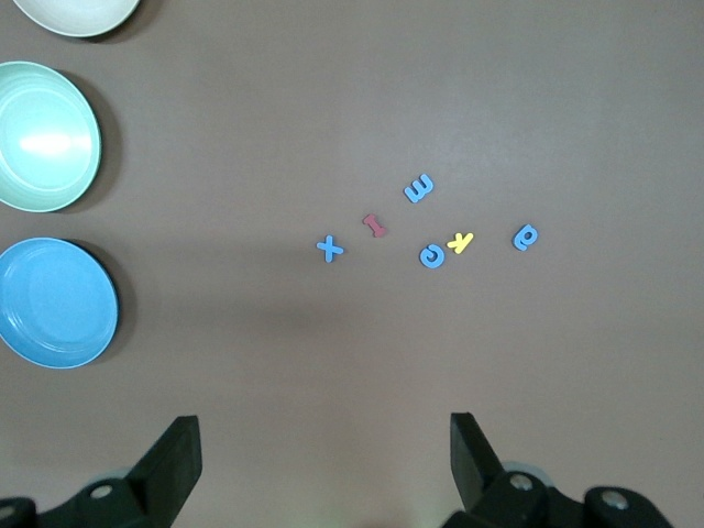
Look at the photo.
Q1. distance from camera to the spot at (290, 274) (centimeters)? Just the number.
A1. 62.2

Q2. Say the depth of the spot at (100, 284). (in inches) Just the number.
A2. 24.7

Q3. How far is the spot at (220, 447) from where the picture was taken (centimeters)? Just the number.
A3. 67.8

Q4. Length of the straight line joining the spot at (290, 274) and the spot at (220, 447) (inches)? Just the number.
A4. 12.1

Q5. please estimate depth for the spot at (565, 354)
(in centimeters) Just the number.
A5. 61.6

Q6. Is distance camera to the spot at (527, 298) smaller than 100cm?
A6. Yes

